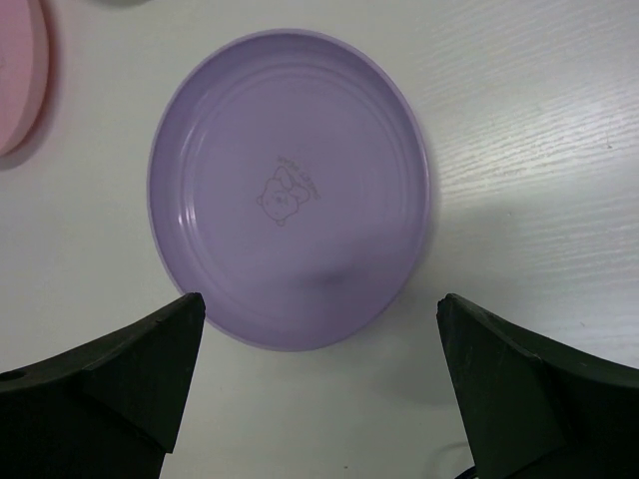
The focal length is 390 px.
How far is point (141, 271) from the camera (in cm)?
32.3
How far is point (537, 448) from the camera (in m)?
0.081
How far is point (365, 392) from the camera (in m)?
0.260
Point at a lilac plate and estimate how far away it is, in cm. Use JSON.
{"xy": [290, 174], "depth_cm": 26.2}
